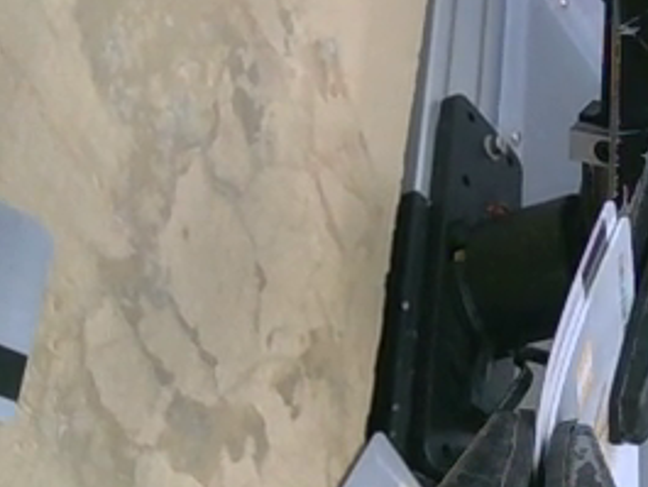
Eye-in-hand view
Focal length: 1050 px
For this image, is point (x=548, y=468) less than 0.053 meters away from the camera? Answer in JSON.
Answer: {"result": false}
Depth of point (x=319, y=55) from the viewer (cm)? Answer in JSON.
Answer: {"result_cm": 46.5}
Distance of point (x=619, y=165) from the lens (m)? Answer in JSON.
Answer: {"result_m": 0.189}
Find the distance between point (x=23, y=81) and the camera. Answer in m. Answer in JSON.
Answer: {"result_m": 0.335}
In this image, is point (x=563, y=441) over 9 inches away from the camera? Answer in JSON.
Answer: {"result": false}
